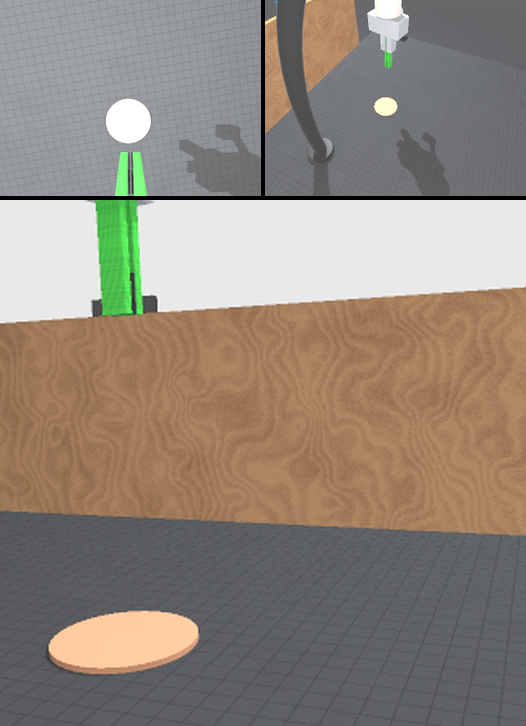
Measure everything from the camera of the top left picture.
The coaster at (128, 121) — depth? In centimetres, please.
It's 34.9 cm away.
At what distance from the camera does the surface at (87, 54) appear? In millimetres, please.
Approximately 337 mm.
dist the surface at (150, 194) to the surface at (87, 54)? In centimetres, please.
Somewhere around 35.3 cm.
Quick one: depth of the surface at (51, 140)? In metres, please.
0.353 m, roughly.
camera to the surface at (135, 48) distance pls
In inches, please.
13.3 in, roughly.
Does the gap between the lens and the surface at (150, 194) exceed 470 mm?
nope
